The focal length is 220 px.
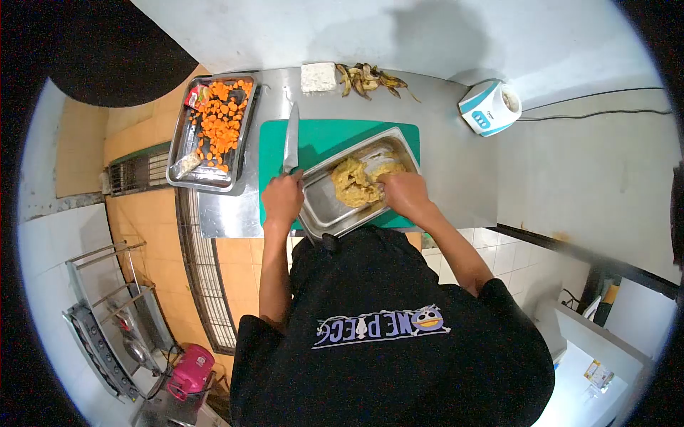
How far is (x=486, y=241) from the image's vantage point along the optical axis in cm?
152.8

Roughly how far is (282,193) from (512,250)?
1935 millimetres

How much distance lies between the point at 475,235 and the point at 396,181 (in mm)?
1395

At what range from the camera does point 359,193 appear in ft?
1.875

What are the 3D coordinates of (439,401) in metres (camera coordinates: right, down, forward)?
(0.171, 0.370, 0.290)

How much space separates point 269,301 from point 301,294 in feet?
0.226

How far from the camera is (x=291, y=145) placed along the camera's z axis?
543 millimetres

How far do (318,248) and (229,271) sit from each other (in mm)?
1168

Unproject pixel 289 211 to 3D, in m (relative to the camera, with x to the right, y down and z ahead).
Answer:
(-0.125, -0.010, 0.413)

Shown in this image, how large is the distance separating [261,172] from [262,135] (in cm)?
10.4

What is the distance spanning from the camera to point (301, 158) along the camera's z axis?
1.816ft

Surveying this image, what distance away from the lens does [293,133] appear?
541mm

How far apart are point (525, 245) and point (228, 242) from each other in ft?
8.005

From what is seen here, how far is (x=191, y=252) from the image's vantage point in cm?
126.6

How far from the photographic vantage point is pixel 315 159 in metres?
0.554

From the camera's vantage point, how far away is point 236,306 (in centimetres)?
129.3

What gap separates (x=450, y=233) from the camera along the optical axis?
388mm

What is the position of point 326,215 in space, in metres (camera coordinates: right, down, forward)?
(-0.074, -0.001, 0.584)
